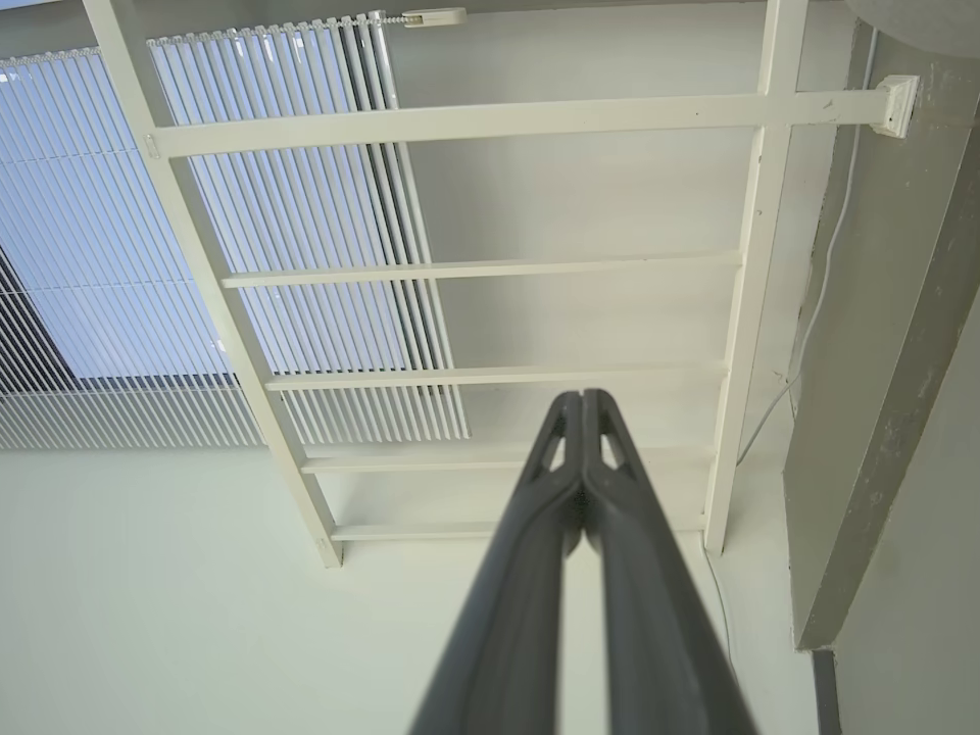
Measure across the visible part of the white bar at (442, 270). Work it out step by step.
Actual size ≈ 83.0 cm
Endpoints: (221, 280), (742, 257)
Apparent size = √((742 − 221)² + (280 − 257)²) = 522 px
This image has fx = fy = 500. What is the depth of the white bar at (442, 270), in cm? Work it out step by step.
Depth = focal length × actual size ÷ apparent size = 500 × 83.0 ÷ 522 = 79.5 cm
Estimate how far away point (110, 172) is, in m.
0.935
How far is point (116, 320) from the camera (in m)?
1.133
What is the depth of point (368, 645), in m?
1.091
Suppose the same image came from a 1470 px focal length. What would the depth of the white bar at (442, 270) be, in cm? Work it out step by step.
Depth = focal length × actual size ÷ apparent size = 1470 × 83.0 ÷ 522 = 233.7 cm
